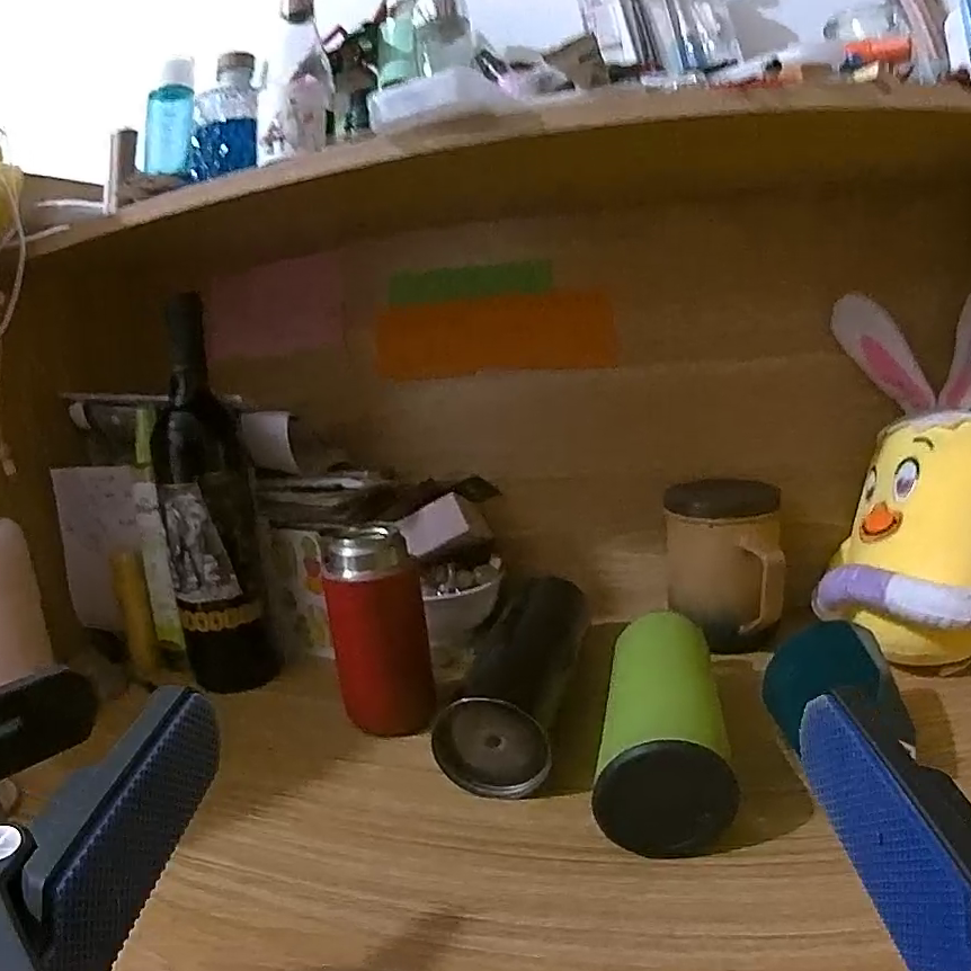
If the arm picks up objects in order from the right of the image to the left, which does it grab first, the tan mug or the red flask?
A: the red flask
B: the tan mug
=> B
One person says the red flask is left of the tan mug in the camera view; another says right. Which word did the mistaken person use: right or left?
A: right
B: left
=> A
